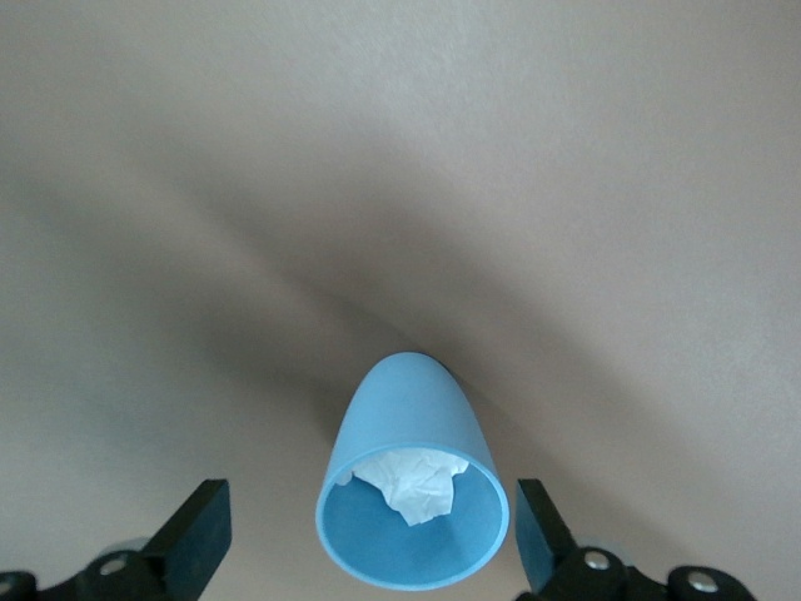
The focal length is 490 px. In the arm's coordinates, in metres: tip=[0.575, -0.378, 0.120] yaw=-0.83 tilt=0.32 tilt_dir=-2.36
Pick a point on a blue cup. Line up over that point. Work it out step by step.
Blue cup: pixel (409, 403)
Spot straight below the gripper: (376, 443)
Offset right in the image ≈ 0.013 m
Offset up in the image ≈ -0.004 m
Image right, in the arm's axes = (cos(yaw), sin(yaw)) = (cos(-0.83), sin(-0.83)) = (0.675, -0.738)
Image up, in the arm's axes = (-sin(yaw), cos(yaw)) = (0.738, 0.675)
Move = offset right × image right + offset up × image up = 0.013 × (0.675, -0.738) + (-0.004) × (0.738, 0.675) = (0.006, -0.012) m
Goal = tip + move = (0.575, -0.378) + (0.006, -0.012) = (0.581, -0.390) m
Length of the move = √(0.006² + (-0.012)²) = 0.013 m
Lined up to begin with (within 0.02 m)? 0.013 < 0.02, so yes
